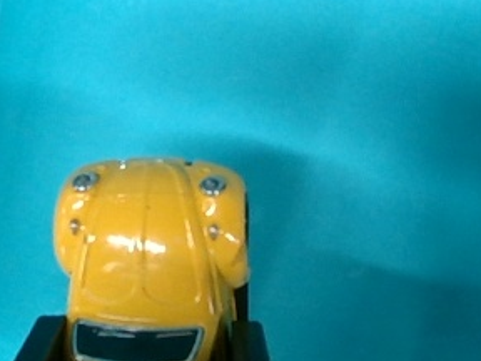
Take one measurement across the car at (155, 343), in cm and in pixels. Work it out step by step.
Actual span ~ 3.7 cm
Edge pixels: (65, 343), (231, 343)
Span in the image = 231 - 65 = 166 px
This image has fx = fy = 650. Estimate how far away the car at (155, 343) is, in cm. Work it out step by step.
Depth = focal length * actual span / span in the image = 650 * 3.7 / 166 = 14.5 cm
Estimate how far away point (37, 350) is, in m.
0.14
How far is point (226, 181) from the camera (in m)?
0.15
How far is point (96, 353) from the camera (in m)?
0.14
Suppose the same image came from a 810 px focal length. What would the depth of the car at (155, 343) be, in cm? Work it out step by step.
Depth = focal length * actual span / span in the image = 810 * 3.7 / 166 = 18.1 cm
